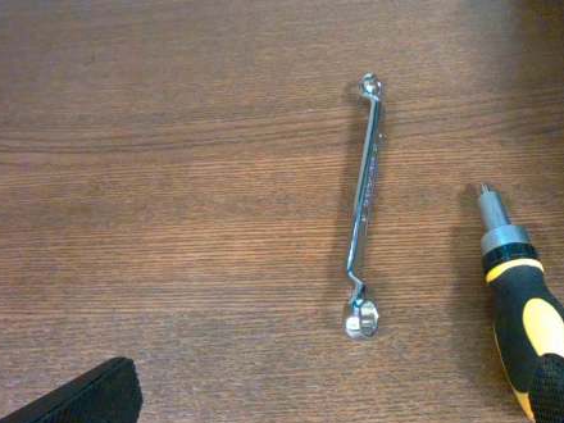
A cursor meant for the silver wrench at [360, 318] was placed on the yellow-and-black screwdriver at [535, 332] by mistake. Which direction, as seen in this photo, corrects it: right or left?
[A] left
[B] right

[A] left

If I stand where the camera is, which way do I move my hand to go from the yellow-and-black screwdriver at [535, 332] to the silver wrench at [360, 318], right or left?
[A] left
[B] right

[A] left

